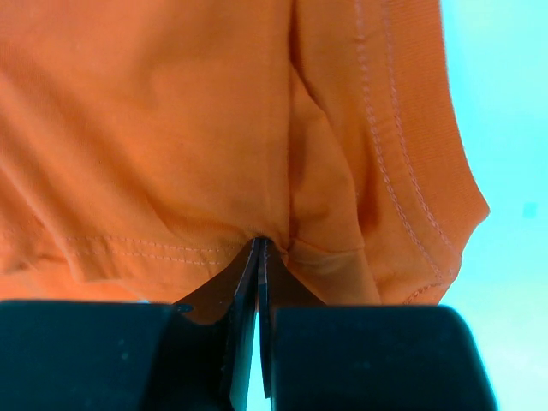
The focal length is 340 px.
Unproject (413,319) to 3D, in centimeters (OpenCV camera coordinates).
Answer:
(1.3, 1.1, 3.2)

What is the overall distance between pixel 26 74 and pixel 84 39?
1.18 inches

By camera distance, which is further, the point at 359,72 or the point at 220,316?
the point at 359,72

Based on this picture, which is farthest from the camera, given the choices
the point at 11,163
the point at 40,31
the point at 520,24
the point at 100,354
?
the point at 11,163

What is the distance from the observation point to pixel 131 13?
110mm

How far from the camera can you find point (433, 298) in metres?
0.140

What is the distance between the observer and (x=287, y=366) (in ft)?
0.097

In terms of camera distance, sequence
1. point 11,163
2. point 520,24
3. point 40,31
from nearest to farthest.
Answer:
point 520,24 → point 40,31 → point 11,163

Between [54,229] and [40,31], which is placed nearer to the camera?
[40,31]

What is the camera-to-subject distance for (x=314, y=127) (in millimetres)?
120

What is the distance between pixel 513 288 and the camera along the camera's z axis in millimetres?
138

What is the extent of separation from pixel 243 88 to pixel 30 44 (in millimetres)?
82

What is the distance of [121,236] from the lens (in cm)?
15.2

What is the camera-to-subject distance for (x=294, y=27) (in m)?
0.108

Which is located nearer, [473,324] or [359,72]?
[359,72]

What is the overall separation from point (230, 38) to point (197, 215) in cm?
6.8

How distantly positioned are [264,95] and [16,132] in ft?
0.348

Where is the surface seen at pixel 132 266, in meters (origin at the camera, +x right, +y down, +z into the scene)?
(-0.066, 0.026, 0.156)

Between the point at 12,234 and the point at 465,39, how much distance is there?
204 mm

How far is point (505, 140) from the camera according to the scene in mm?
113

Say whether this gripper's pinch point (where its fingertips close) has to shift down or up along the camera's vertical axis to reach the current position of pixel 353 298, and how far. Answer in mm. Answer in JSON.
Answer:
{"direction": "down", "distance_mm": 20}

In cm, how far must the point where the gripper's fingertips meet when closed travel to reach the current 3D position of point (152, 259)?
4.9

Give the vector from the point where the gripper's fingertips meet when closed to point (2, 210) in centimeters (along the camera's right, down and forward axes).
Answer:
(-12.1, -1.7, 0.7)

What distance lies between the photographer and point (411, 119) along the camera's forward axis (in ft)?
0.369

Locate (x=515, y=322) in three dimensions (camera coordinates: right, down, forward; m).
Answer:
(0.106, 0.049, 0.145)

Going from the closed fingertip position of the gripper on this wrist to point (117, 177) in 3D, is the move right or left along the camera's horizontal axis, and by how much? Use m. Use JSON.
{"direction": "left", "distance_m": 0.059}

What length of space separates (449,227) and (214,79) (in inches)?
3.97
